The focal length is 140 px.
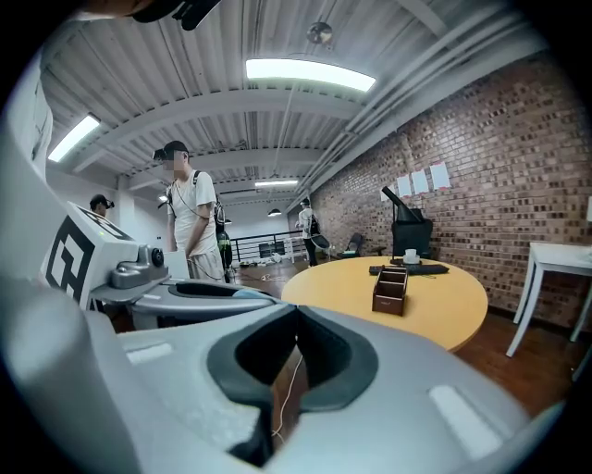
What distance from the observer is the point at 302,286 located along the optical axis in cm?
71.2

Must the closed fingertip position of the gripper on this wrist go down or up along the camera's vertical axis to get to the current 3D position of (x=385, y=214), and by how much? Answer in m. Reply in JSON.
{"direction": "up", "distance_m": 0.416}

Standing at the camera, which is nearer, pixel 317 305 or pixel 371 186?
pixel 317 305

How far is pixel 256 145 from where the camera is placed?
8.986ft

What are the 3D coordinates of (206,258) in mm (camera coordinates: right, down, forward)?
(-719, 184, 982)

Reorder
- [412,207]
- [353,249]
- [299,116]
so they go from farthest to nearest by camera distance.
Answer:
[353,249]
[299,116]
[412,207]

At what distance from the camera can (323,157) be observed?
286.5cm

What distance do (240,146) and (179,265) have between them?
2.963 metres

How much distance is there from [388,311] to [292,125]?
2.984 metres

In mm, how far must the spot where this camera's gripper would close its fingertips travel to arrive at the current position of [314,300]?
502

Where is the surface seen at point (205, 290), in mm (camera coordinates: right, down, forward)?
(-96, 57, 125)

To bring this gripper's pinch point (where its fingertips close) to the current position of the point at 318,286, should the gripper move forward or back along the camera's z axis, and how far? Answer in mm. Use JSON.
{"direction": "forward", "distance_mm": 582}

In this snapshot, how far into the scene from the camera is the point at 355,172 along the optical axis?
268.9 centimetres

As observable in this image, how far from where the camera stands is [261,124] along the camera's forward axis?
209.5 cm

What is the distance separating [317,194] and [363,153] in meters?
2.415

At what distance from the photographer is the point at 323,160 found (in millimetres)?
3070

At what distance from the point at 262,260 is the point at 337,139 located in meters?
4.017

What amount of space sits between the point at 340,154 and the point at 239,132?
2.285 metres

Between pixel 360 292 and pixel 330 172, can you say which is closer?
pixel 360 292

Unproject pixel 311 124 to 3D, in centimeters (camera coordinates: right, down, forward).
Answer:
(25.6, -210.2, 223.0)

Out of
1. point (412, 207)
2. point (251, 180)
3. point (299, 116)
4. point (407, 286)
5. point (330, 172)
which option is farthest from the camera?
point (251, 180)

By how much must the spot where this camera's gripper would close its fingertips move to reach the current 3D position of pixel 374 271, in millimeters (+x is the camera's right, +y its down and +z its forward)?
(434, 149, 604)

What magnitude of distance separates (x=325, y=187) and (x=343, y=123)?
2.006 metres

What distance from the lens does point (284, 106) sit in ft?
4.849

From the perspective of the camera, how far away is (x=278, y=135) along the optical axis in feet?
8.148

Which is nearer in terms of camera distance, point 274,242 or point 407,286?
point 407,286

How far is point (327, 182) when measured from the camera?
3.886m
